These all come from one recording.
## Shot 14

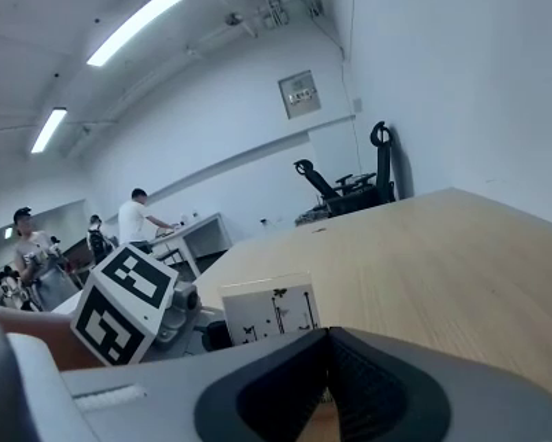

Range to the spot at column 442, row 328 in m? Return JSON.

{"answer_m": 0.18}

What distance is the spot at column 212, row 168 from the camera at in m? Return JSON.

{"answer_m": 3.30}

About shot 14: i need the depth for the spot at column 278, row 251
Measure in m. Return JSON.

{"answer_m": 0.70}

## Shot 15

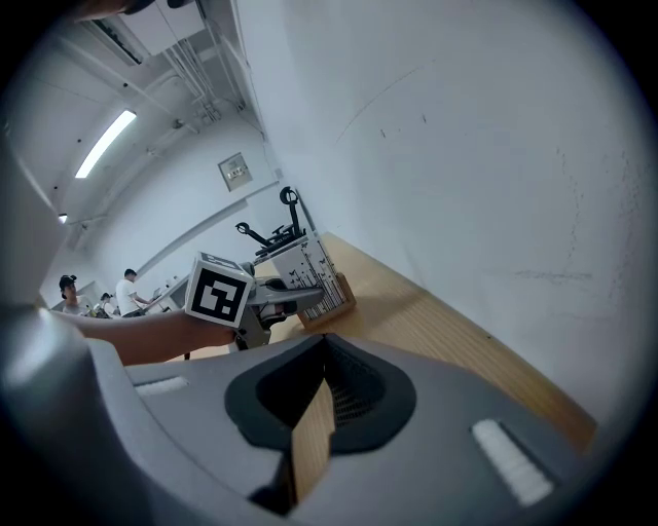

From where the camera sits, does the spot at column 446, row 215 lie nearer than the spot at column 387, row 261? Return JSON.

{"answer": true}

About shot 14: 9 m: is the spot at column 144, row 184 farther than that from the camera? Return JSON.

{"answer": false}

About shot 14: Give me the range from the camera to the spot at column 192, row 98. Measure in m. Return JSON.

{"answer_m": 2.94}

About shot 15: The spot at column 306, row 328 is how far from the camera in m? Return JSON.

{"answer_m": 0.27}

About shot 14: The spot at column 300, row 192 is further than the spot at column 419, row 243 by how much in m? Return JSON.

{"answer_m": 2.62}

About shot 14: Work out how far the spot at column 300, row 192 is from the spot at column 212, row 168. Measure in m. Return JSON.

{"answer_m": 1.45}

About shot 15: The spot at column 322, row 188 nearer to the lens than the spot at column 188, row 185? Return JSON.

{"answer": true}

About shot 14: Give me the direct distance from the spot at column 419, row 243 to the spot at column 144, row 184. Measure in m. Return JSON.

{"answer_m": 4.40}

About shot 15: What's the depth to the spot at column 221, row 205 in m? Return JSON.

{"answer_m": 2.37}

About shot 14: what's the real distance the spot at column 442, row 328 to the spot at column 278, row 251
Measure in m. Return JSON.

{"answer_m": 0.56}

